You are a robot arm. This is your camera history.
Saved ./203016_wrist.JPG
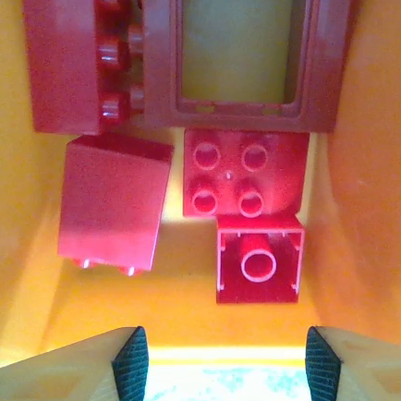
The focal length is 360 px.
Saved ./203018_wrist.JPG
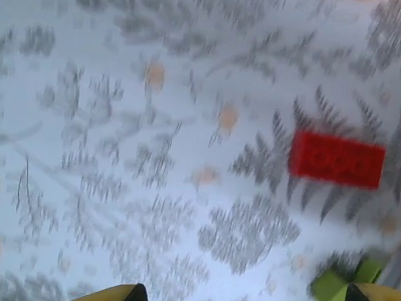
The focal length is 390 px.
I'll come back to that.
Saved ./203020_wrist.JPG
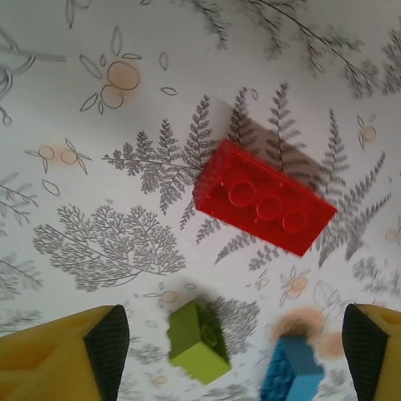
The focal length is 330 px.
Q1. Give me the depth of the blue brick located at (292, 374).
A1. The blue brick located at (292, 374) lies at roughly 0.210 metres from the camera.

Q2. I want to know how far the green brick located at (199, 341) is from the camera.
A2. Relative to the camera, the green brick located at (199, 341) sits at a depth of 0.168 metres.

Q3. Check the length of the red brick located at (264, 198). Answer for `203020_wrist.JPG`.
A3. Judging from the image, the red brick located at (264, 198) is about 0.066 metres long.

